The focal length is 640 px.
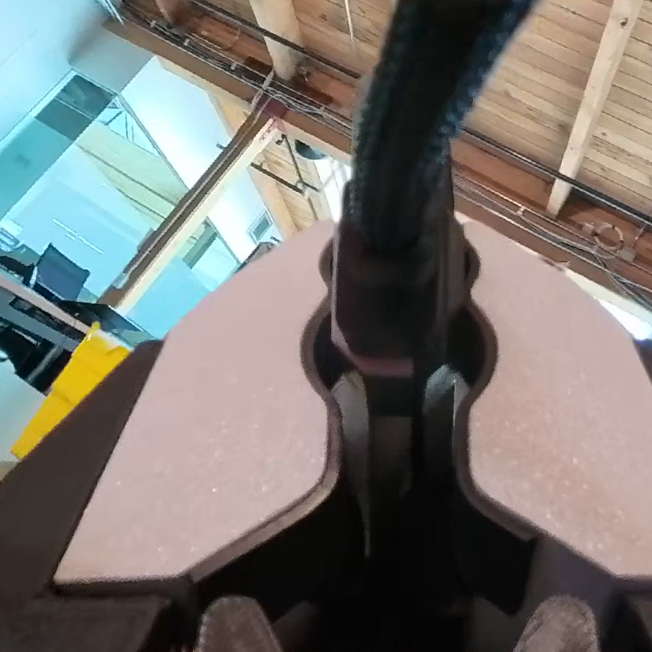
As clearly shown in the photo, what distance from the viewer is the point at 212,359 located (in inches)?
3.67

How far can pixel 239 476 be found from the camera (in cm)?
7.6

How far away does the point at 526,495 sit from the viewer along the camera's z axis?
70 mm

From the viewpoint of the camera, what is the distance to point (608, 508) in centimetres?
6.7

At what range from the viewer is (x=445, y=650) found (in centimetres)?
11.6

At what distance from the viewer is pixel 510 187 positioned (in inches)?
183.84

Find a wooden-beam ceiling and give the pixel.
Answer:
(589, 25)
